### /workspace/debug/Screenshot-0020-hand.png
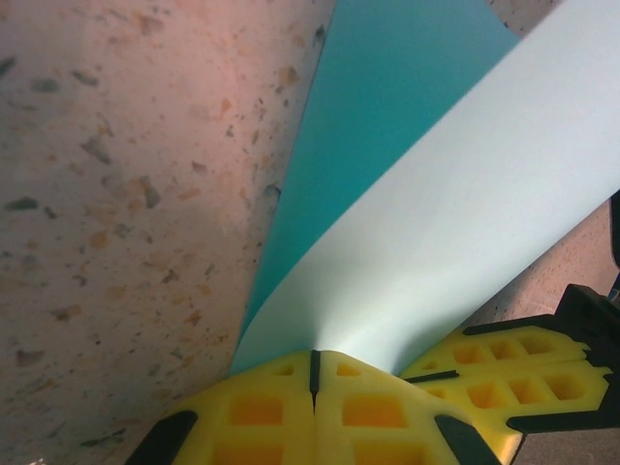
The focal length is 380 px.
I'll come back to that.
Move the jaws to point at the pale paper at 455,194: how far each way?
Right 3.9 cm, up 3.4 cm.
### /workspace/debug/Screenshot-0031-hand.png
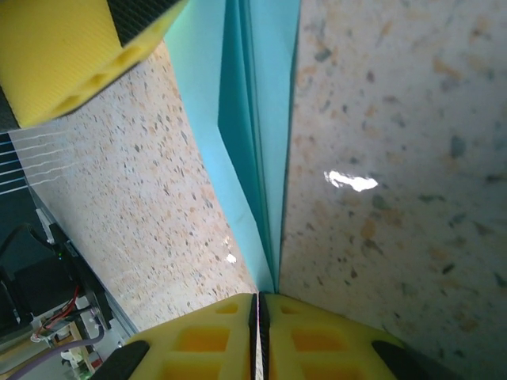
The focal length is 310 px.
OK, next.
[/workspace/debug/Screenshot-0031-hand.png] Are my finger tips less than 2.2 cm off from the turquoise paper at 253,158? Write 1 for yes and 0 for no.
0
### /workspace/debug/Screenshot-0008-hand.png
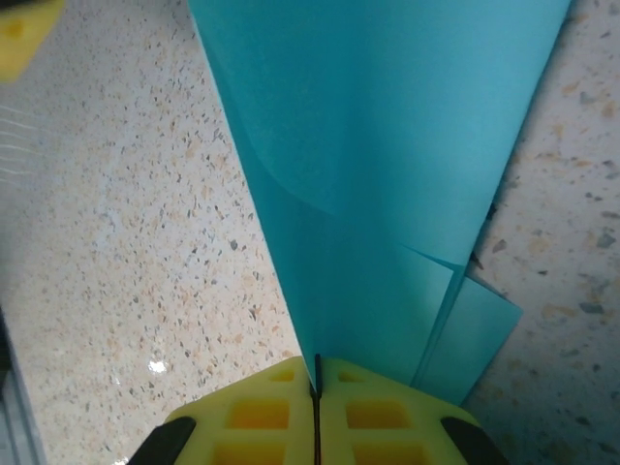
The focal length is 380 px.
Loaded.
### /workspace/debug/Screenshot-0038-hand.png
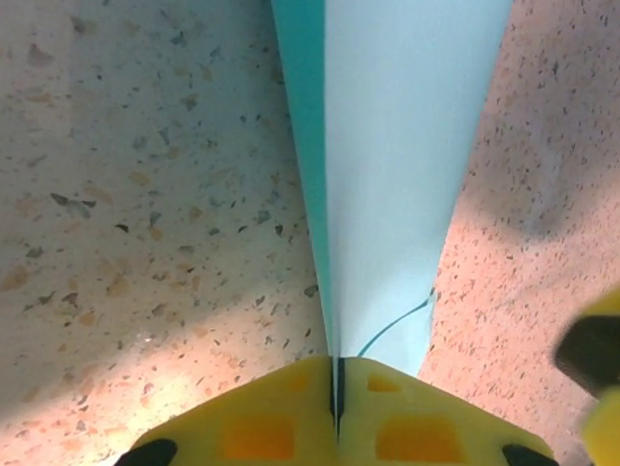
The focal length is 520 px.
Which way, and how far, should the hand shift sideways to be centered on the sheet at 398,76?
Right 1.2 cm.
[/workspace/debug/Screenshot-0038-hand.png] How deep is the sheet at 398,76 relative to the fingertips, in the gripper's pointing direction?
Around 4.4 cm.
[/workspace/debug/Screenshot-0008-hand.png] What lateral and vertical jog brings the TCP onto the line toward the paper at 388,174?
Right 1.6 cm, up 4.6 cm.
